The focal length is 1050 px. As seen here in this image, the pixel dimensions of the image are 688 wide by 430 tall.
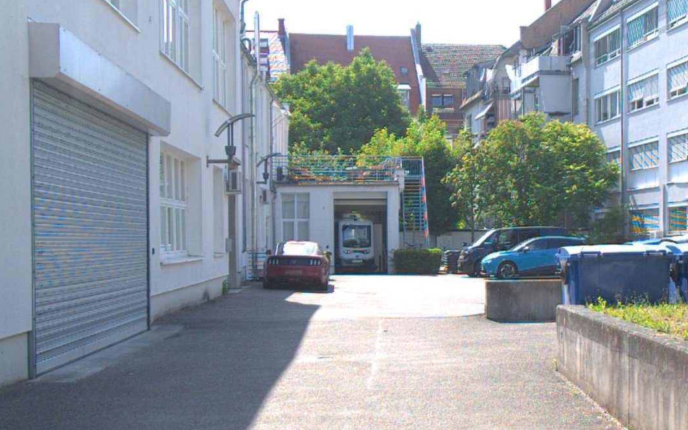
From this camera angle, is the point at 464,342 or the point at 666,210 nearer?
the point at 464,342

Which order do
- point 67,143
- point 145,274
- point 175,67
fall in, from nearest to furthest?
1. point 67,143
2. point 145,274
3. point 175,67

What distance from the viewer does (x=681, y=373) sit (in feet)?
22.5

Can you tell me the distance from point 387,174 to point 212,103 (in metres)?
25.0

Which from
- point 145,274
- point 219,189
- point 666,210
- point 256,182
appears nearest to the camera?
point 145,274

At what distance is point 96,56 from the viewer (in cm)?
1486

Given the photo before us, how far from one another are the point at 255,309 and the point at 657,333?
49.8ft

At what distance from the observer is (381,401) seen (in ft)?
32.9

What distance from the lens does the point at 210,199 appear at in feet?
83.0

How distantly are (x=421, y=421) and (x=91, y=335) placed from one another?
690cm

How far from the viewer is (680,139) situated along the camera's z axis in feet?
153

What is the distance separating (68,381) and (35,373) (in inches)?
13.9

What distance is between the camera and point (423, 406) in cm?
960

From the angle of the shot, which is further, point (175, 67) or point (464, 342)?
point (175, 67)

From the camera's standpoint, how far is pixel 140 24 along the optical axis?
57.9 feet

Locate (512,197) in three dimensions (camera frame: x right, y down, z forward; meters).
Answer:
(9.21, -0.93, 56.76)

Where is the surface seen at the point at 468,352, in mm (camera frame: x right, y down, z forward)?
(1678, 1774, 14014)

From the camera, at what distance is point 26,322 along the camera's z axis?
38.1ft

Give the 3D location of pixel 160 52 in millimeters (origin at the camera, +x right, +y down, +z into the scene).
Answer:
(-3524, -2989, 20719)

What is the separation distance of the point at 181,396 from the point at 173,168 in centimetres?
1227

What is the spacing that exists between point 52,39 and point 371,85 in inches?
2706

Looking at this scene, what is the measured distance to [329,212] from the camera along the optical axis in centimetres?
4760

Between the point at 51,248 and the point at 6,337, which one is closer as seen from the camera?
the point at 6,337
